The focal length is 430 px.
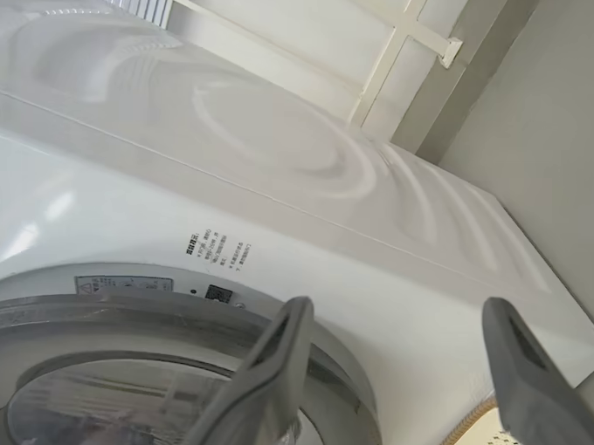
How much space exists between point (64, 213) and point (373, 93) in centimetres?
84.5

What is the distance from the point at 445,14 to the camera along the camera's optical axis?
1076mm

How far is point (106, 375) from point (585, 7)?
932 mm

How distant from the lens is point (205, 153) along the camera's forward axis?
1.372 feet

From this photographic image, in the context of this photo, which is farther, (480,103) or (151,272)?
(480,103)

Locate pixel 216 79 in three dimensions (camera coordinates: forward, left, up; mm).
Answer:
(605, 104, 189)

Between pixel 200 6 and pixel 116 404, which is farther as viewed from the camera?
pixel 200 6

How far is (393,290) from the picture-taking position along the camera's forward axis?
0.387 m

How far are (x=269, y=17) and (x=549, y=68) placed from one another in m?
0.658

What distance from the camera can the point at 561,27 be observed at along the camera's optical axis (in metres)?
0.760

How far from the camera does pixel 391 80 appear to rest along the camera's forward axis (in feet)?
3.640

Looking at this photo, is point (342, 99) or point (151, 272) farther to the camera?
point (342, 99)

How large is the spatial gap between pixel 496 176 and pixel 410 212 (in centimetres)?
42.1

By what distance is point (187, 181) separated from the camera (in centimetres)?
36.7

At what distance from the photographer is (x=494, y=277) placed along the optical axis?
44.1cm

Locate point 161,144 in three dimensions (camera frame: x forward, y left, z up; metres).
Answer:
(0.399, 0.114, 0.067)

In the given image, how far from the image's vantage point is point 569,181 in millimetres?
617

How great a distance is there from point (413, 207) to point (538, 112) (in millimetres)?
437

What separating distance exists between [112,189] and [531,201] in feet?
2.110

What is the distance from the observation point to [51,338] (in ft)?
1.249

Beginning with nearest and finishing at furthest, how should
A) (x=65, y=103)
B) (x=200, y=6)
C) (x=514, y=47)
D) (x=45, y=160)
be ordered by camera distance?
1. (x=45, y=160)
2. (x=65, y=103)
3. (x=514, y=47)
4. (x=200, y=6)

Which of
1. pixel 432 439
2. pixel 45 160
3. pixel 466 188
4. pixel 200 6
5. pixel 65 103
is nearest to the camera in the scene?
pixel 45 160

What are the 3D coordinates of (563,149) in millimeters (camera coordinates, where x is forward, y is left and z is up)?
(656, -447, 126)
